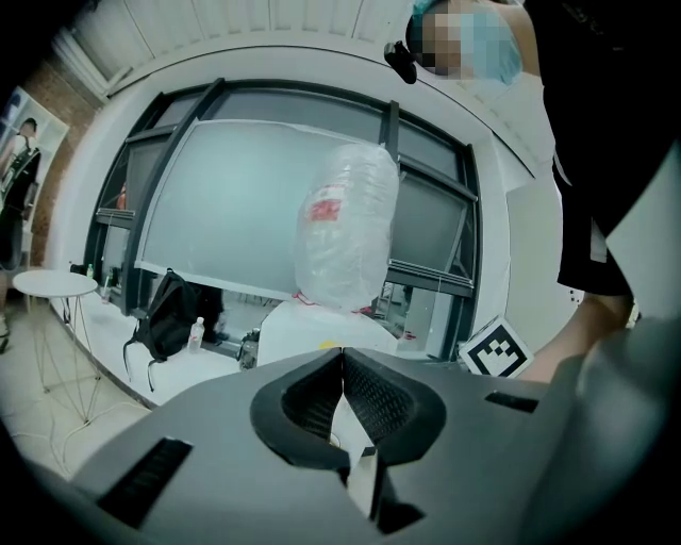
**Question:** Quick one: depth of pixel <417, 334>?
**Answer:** 144.7cm from the camera.

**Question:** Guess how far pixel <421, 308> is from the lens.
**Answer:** Roughly 145.3cm.

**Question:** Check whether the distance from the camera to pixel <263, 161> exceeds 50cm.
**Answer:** Yes.

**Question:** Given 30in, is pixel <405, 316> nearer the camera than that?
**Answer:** No.

